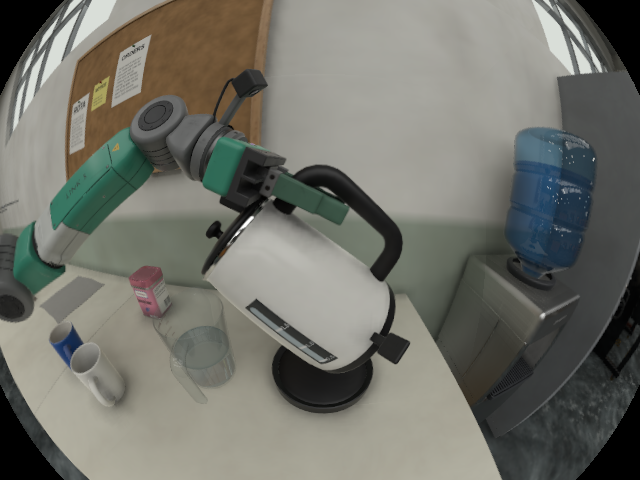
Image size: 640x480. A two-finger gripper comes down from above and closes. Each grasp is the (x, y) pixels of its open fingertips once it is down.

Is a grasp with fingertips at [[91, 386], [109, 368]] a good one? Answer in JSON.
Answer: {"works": false, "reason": "too_narrow"}

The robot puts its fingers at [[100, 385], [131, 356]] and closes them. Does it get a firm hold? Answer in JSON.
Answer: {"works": false, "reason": "finger_hits_object"}

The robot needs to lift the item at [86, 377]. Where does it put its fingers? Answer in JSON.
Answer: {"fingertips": [[85, 392], [114, 362]]}

